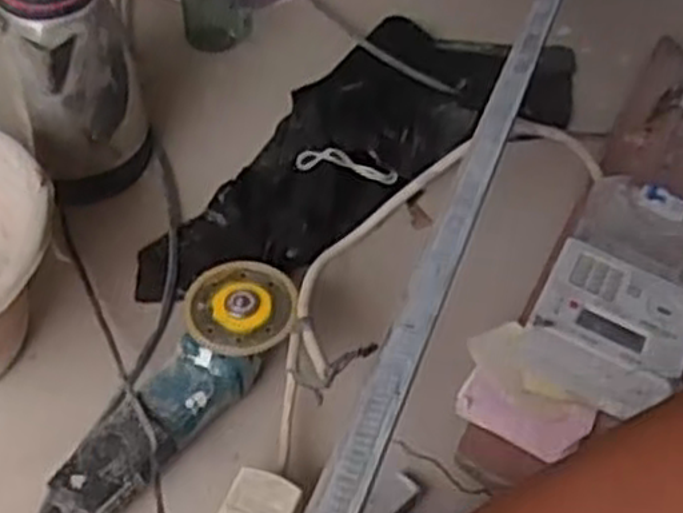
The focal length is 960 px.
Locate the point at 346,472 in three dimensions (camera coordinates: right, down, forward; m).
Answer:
(0.003, 0.119, 0.533)

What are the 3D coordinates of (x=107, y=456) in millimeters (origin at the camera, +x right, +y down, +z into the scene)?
(-186, 159, 775)

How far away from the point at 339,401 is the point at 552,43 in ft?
2.23

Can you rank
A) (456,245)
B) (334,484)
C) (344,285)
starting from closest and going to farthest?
(334,484), (456,245), (344,285)

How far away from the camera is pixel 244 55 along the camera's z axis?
1.19 m

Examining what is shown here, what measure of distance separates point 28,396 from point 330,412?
288 millimetres

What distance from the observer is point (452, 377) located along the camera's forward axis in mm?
860

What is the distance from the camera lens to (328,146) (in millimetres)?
1017

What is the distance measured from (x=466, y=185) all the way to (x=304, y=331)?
0.599 feet

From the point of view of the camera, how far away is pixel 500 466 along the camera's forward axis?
31.98 inches

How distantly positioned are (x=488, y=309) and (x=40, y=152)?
0.47 metres

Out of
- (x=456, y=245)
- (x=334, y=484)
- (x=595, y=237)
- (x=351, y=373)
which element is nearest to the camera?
(x=334, y=484)

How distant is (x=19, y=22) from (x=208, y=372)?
0.36m

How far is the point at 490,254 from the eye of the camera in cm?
92.1

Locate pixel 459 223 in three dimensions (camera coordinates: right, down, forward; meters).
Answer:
(0.088, -0.024, 0.718)

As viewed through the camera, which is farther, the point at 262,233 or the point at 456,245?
the point at 262,233

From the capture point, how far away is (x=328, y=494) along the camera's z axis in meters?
0.52

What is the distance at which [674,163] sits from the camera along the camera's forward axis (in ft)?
3.45

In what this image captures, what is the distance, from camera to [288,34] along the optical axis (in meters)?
1.20

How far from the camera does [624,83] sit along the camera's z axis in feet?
3.88

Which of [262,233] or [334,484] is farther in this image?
[262,233]

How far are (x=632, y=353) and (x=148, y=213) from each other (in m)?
0.50

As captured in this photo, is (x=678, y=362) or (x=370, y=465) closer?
(x=370, y=465)
